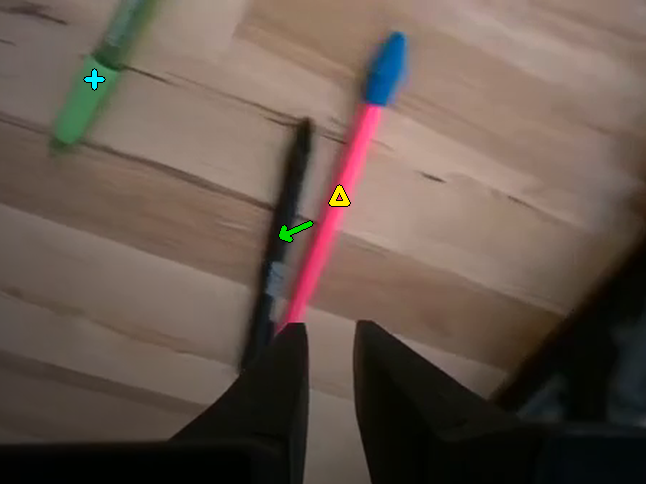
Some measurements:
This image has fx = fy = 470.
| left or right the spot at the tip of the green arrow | left |
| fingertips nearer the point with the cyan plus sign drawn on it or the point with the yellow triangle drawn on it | the point with the yellow triangle drawn on it |
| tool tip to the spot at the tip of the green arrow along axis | 104mm |
